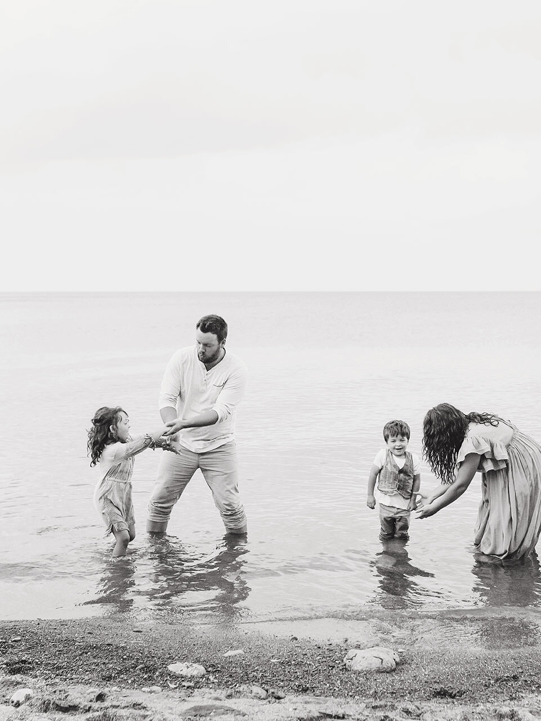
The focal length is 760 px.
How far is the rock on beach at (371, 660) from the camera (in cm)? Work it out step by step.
Opposite edges: (344, 659), (399, 659)
Actual size ≈ 32.2 cm
Size in pixels = 399 - 344 = 55 px
Depth = focal length * actual size / size in pixels = 760 * 32.2 / 55 = 444.9 cm
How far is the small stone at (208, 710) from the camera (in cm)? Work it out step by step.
Opposite edges: (179, 714), (243, 713)
Actual size ≈ 31.5 cm
Size in pixels = sqrt((243 - 179)^2 + (714 - 713)^2) = 64 px
Depth = focal length * actual size / size in pixels = 760 * 31.5 / 64 = 374.1 cm
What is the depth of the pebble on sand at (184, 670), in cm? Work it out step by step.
Opposite edges: (167, 668), (205, 670)
Actual size ≈ 21.5 cm
Size in pixels = sqrt((205 - 167)^2 + (670 - 668)^2) = 38 px
Depth = focal length * actual size / size in pixels = 760 * 21.5 / 38 = 430.0 cm
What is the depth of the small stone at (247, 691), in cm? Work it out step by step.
Opposite edges: (228, 691), (269, 693)
Actual size ≈ 21.5 cm
Size in pixels = sqrt((269 - 228)^2 + (693 - 691)^2) = 41 px
Depth = focal length * actual size / size in pixels = 760 * 21.5 / 41 = 398.5 cm
